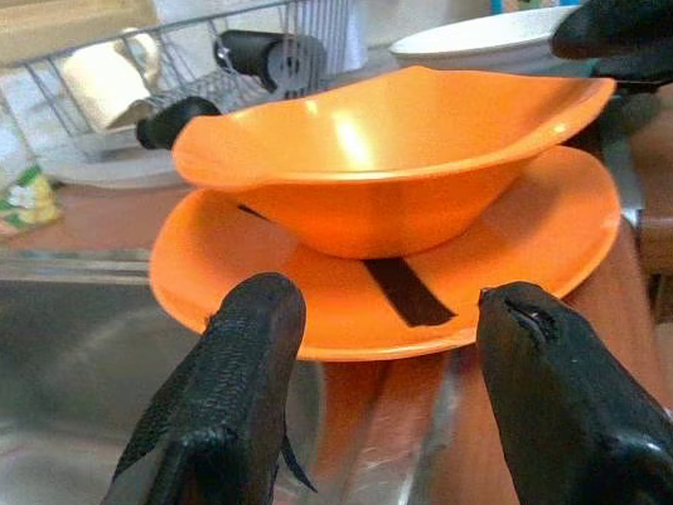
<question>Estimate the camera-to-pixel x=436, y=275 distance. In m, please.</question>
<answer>0.215 meters</answer>
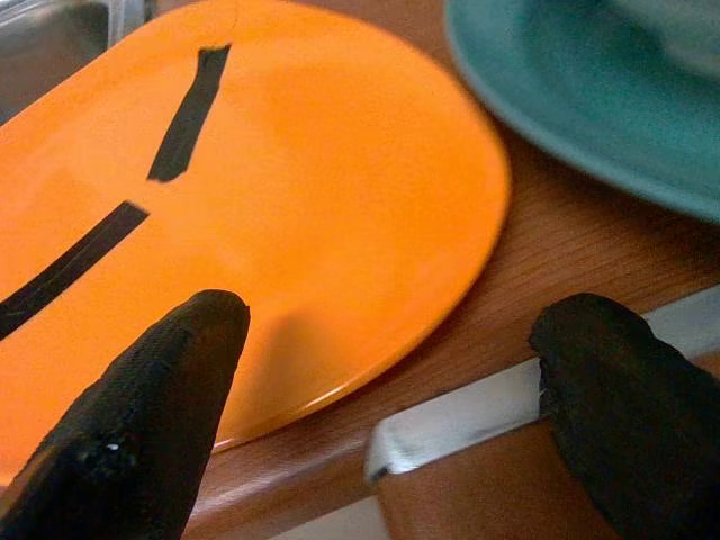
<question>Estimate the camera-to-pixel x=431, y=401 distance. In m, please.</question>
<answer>0.108 meters</answer>
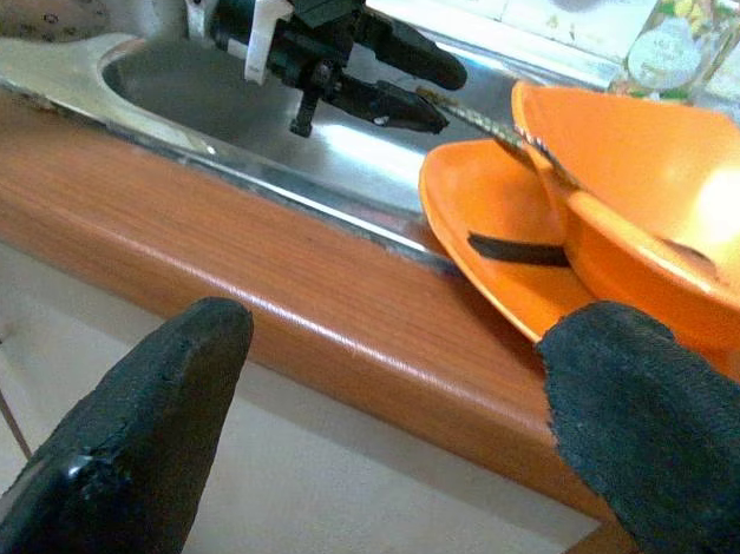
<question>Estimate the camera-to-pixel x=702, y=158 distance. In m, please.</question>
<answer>0.274 meters</answer>
